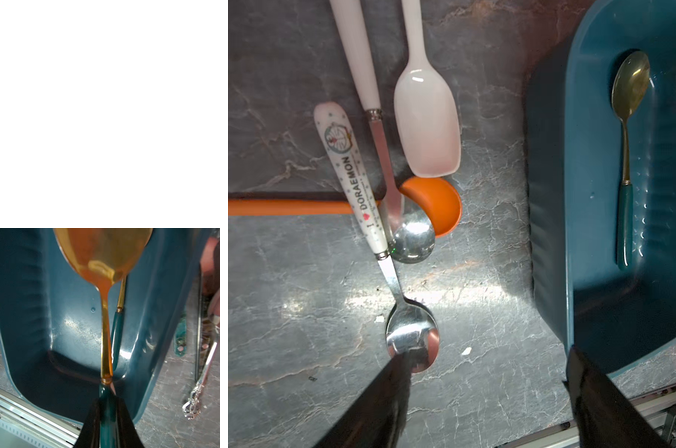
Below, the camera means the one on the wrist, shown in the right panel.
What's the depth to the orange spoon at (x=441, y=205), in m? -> 0.17 metres
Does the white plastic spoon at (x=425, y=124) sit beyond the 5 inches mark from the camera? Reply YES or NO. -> YES
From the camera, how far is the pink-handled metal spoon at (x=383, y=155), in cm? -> 16 centimetres
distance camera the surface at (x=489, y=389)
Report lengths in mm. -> 234 millimetres
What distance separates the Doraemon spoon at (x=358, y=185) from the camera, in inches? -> 6 inches
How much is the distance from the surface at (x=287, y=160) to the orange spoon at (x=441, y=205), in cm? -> 9 centimetres
